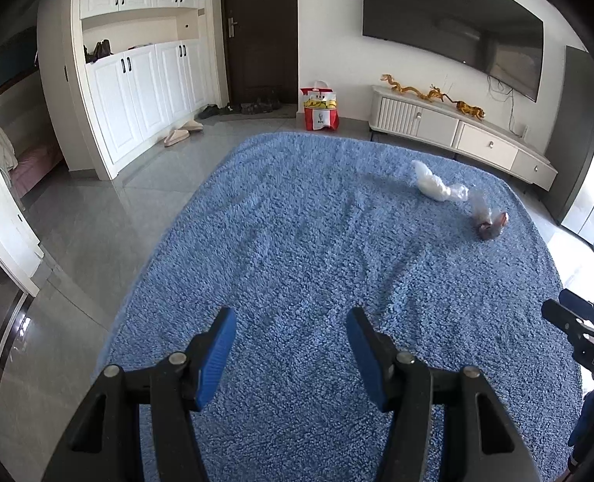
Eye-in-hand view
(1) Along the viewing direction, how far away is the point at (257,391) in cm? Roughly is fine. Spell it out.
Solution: fifteen centimetres
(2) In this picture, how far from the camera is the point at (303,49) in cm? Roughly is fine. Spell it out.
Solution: one hundred forty centimetres
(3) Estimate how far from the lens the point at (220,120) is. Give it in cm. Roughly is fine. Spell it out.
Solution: two hundred centimetres
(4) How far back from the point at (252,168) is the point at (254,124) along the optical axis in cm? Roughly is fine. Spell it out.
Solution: one hundred fifty centimetres
